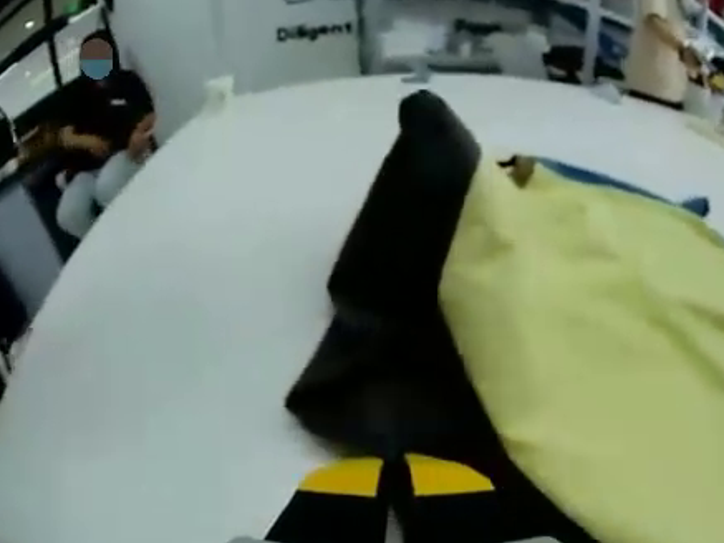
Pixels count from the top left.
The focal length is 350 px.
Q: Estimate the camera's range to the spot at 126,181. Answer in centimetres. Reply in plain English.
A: The spot at 126,181 has a depth from the camera of 132.5 cm.
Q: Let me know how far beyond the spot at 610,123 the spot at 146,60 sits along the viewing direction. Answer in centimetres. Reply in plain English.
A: Seen from the camera, the spot at 146,60 lies further off than the spot at 610,123 by about 110.7 cm.
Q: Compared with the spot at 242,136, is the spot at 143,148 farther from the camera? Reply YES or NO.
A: YES.
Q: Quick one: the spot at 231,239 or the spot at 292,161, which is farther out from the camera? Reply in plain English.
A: Of the spot at 292,161 and the spot at 231,239, the one sitting further away is the spot at 292,161.
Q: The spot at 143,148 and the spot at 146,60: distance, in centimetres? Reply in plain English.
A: Taking depth into account, the spot at 143,148 and the spot at 146,60 are 86.1 cm apart.
